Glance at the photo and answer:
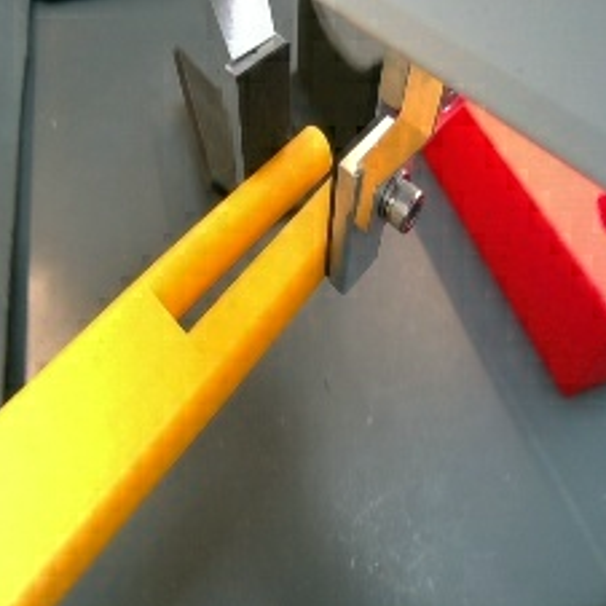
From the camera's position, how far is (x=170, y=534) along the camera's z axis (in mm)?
183

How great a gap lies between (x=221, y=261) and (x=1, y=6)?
1.192ft

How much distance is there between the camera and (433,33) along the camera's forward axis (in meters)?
0.068

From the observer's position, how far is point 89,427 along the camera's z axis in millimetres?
108

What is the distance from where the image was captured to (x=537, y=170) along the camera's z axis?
236mm

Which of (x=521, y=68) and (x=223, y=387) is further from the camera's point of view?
(x=223, y=387)

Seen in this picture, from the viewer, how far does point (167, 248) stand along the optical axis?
0.262 meters

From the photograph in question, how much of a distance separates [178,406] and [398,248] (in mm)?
190

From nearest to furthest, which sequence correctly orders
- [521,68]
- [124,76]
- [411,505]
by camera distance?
[521,68] < [411,505] < [124,76]

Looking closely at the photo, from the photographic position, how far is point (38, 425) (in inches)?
4.17

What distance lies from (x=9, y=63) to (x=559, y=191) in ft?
1.308

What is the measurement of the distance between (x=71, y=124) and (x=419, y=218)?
0.880 feet

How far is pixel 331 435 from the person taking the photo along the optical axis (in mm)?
210

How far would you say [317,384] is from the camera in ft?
0.731

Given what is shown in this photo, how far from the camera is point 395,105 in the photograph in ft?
0.425

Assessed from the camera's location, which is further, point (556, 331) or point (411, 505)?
point (556, 331)

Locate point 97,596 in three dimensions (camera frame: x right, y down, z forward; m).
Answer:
(-0.086, 0.092, 0.170)

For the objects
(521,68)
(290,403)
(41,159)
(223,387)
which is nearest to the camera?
(521,68)

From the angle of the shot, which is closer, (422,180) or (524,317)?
(524,317)

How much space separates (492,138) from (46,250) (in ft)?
0.907

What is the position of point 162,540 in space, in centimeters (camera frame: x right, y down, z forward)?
(-6.2, 7.9, 18.2)

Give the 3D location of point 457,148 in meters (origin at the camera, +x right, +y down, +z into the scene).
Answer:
(0.101, -0.076, 0.278)

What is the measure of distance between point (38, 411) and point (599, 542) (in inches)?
9.00
